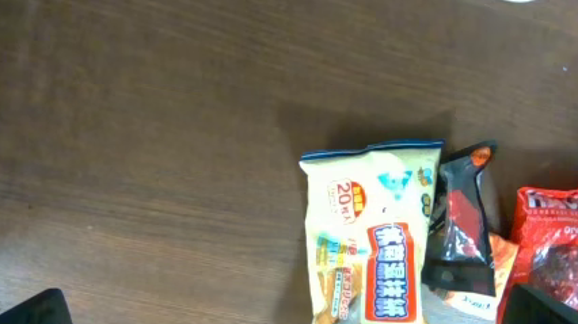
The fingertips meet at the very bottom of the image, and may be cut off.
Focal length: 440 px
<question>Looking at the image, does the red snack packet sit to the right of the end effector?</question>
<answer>yes</answer>
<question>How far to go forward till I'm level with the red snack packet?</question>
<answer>about 0.257 m</answer>
